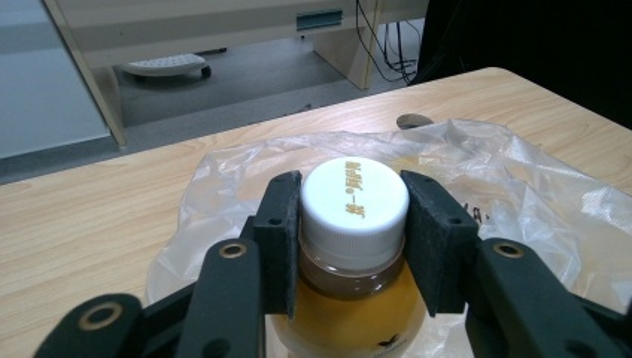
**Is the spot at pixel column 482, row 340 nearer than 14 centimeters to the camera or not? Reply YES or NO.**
YES

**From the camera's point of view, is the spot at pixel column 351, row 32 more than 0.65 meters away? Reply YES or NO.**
YES

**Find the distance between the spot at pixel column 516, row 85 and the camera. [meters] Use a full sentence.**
The distance from the camera to the spot at pixel column 516, row 85 is 0.499 meters.

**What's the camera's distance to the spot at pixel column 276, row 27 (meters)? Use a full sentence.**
The depth of the spot at pixel column 276, row 27 is 1.310 meters.

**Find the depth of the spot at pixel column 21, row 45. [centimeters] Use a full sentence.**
In this image, the depth of the spot at pixel column 21, row 45 is roughly 97.2 centimeters.

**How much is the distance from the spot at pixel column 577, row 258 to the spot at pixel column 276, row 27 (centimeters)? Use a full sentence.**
The vector from the spot at pixel column 577, row 258 to the spot at pixel column 276, row 27 has a length of 132.7 centimeters.

